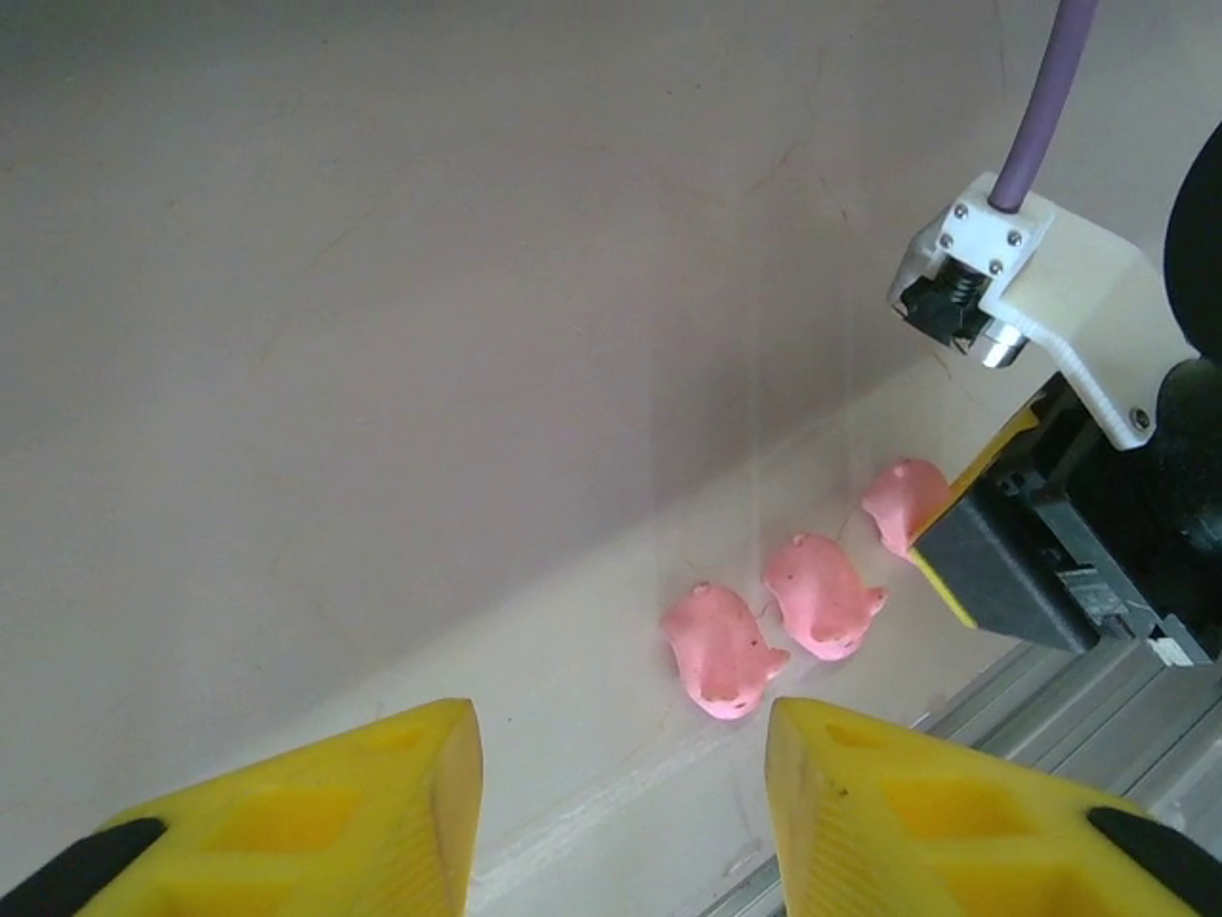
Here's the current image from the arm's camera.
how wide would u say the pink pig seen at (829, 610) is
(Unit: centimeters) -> 4.0 centimeters
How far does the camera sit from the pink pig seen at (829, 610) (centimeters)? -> 25.9 centimeters
